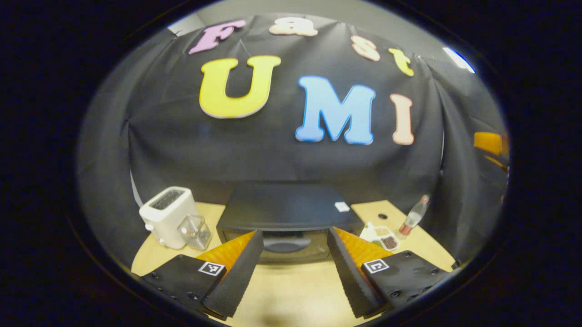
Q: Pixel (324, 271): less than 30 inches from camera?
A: Yes.
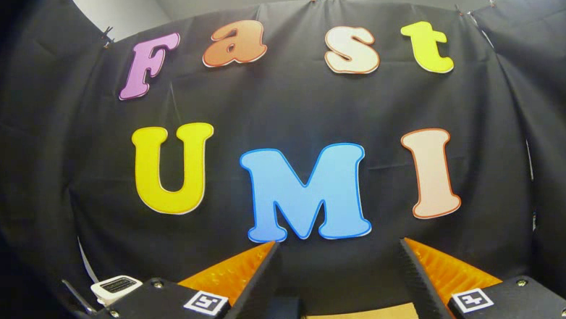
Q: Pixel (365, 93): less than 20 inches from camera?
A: No.
